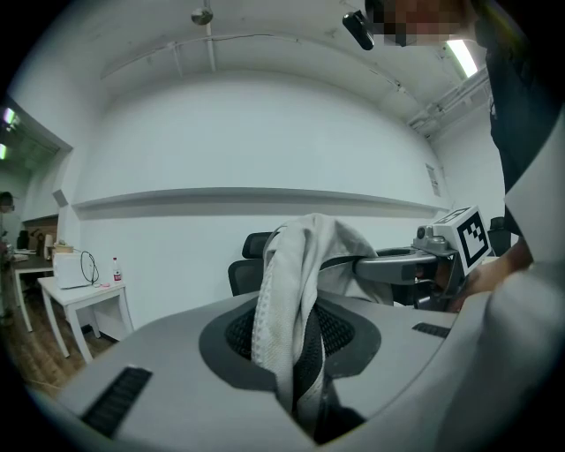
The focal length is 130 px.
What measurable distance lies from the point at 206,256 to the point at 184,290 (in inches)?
12.05

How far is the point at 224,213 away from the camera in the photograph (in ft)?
3.006

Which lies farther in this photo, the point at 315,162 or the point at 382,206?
the point at 382,206

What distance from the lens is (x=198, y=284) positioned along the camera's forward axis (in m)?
0.804

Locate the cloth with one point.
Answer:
(287, 300)

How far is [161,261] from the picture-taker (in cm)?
76.6

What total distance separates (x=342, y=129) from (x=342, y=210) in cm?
80.5

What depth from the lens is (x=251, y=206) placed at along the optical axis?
3.155 feet

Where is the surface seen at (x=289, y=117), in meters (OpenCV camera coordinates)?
(0.053, -0.918, 0.950)

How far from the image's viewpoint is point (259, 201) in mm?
979

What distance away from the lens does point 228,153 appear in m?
0.815

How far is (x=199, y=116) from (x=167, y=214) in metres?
0.839

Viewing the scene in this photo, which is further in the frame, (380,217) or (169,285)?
(380,217)

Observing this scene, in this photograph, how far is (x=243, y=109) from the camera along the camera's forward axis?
0.875 meters

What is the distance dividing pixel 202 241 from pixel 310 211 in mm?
841

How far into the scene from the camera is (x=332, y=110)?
1.078m

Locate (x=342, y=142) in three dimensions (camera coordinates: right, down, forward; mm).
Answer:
(535, -754, 1034)
